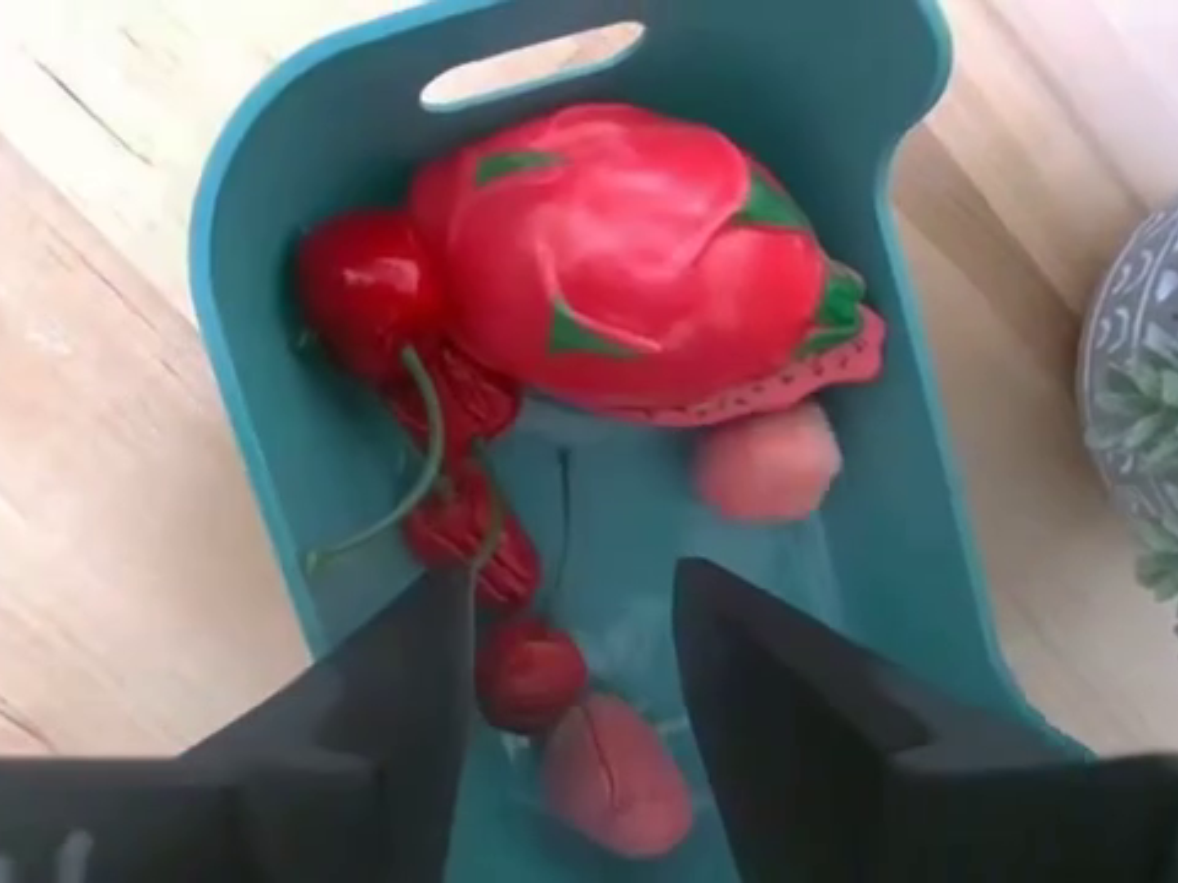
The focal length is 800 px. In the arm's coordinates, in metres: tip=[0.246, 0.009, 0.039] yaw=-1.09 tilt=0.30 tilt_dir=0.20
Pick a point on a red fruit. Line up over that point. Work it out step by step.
Red fruit: pixel (528, 653)
Going straight down, the gripper lands at: (541, 523)
Error right in the picture ≈ -0.005 m
Error up in the picture ≈ -0.020 m
Picture right, in the arm's axes = (cos(yaw), sin(yaw)) = (cos(-1.09), sin(-1.09)) = (0.462, -0.887)
Picture up, in the arm's axes = (-sin(yaw), cos(yaw)) = (0.887, 0.462)
Move = error right × picture right + error up × picture up = -0.005 × (0.462, -0.887) + (-0.020) × (0.887, 0.462) = (-0.020, -0.005) m
New position = tip + move = (0.246, 0.009) + (-0.020, -0.005) = (0.226, 0.004) m
Distance to move = √((-0.020)² + (-0.005)²) = 0.021 m
Lined up already (within 0.02 m)? 0.021 ≥ 0.02, so no
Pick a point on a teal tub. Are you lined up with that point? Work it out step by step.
Teal tub: pixel (813, 74)
Going straight down, the gripper lands at: (541, 523)
Error right in the picture ≈ 0.036 m
Error up in the picture ≈ 0.073 m
Picture right, in the arm's axes = (cos(yaw), sin(yaw)) = (cos(-1.09), sin(-1.09)) = (0.462, -0.887)
Picture up, in the arm's axes = (-sin(yaw), cos(yaw)) = (0.887, 0.462)
Move = error right × picture right + error up × picture up = 0.036 × (0.462, -0.887) + 0.073 × (0.887, 0.462) = (0.081, 0.002) m
New position = tip + move = (0.246, 0.009) + (0.081, 0.002) = (0.327, 0.011) m
Distance to move = √(0.081² + 0.002²) = 0.081 m
Lined up (within 0.02 m)? 0.081 ≥ 0.02, so no
